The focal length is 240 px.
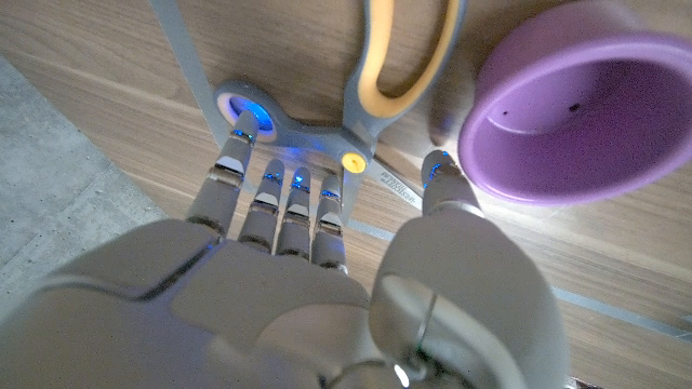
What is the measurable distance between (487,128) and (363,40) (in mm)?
70

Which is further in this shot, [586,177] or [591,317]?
[591,317]

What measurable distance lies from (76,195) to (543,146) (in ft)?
1.587

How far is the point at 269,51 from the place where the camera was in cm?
13.4

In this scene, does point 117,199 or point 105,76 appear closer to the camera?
point 105,76

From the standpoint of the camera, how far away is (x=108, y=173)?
340mm

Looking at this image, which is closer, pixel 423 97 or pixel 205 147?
pixel 423 97

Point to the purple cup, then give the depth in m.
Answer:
(573, 108), 0.103 m

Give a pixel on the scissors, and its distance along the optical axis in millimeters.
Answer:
(357, 124), 145 millimeters

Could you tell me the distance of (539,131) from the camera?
0.113 meters

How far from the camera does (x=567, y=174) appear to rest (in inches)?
3.97

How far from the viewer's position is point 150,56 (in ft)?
0.535

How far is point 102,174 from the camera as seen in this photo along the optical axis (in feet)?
1.092

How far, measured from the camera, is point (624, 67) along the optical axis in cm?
8.5

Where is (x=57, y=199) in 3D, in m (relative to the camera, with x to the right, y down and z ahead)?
(-0.350, -0.001, 0.296)

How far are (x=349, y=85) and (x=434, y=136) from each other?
0.190ft

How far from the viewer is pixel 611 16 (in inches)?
2.69

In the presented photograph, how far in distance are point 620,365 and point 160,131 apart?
65.5cm

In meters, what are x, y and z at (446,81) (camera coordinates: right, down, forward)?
(0.051, -0.054, 0.117)
